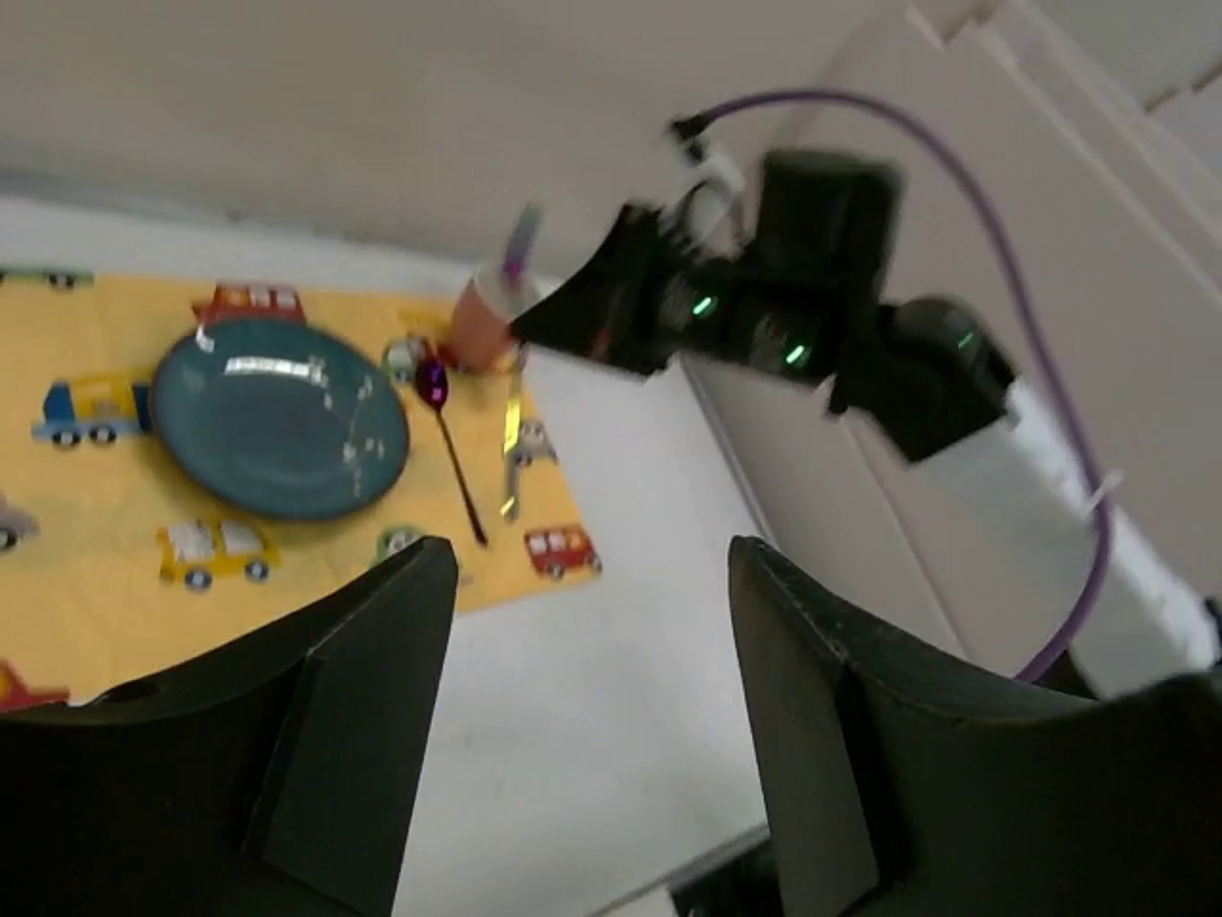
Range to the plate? 65.8 cm.
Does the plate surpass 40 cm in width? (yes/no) No.
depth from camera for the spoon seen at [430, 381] 77.8 cm.
